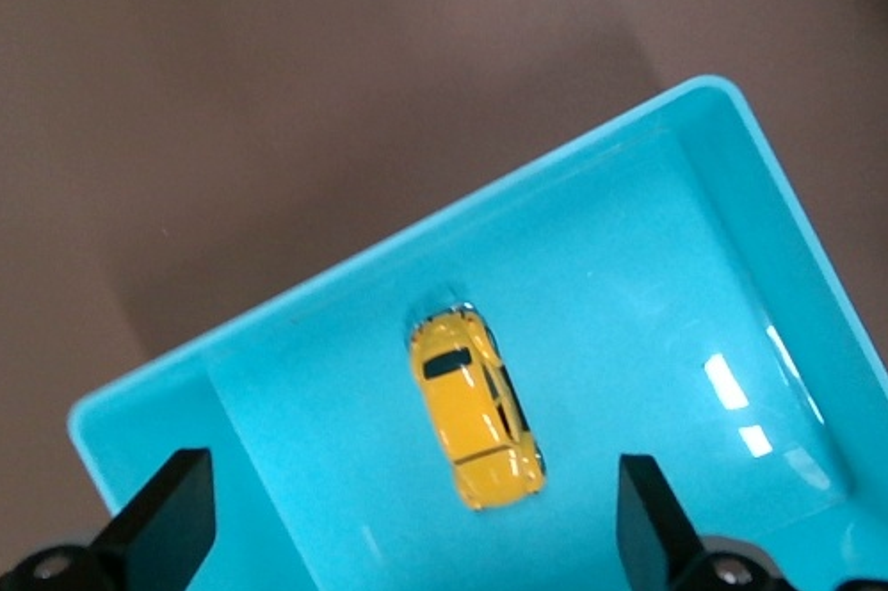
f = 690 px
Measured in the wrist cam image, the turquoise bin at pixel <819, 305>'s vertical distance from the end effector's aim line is 1.1 cm up.
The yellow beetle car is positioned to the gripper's right.
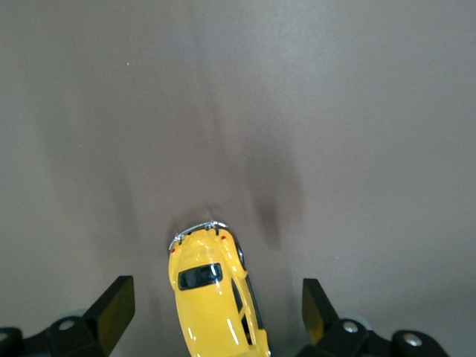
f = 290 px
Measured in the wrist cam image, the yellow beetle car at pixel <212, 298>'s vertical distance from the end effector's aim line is 0.8 cm down.
